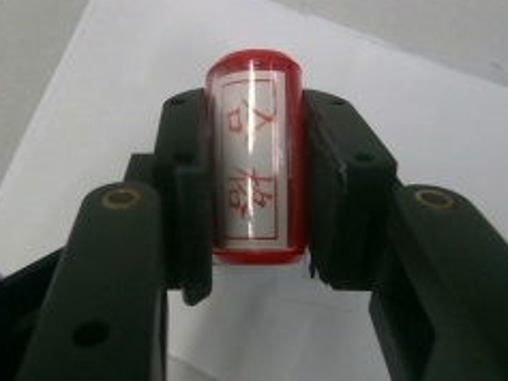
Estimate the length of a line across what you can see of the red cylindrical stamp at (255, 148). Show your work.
Real span: about 4.7 cm
Edges: (252, 50), (260, 261)
Span in pixels = sqrt((260 - 252)^2 + (261 - 50)^2) = 211 px
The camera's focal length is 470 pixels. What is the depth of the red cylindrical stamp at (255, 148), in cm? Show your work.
Depth = focal length * real span / span in pixels = 470 * 4.7 / 211 = 10.5 cm
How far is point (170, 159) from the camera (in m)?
0.087
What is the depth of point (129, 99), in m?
0.136
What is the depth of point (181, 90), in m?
0.136
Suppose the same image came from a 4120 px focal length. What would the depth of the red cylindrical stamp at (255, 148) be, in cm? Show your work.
Depth = focal length * real span / span in pixels = 4120 * 4.7 / 211 = 91.8 cm
